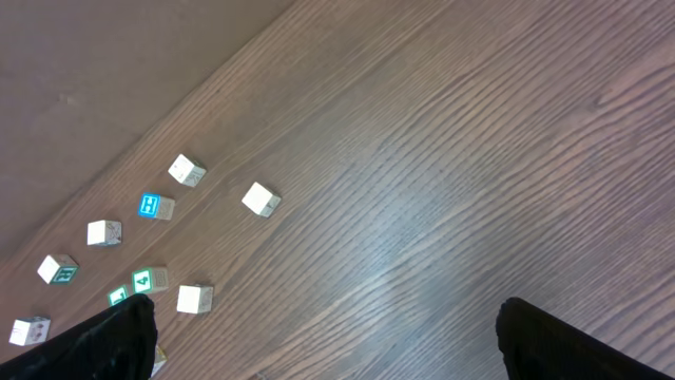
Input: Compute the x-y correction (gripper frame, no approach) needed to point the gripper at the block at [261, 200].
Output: You'd move 92 mm left and 116 mm down.
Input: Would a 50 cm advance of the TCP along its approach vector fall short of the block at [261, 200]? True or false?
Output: false
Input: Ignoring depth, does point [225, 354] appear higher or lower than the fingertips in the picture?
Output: In the picture, point [225, 354] appears lower than the fingertips.
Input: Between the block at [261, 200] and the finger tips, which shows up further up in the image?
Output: The block at [261, 200] is further up in the image.
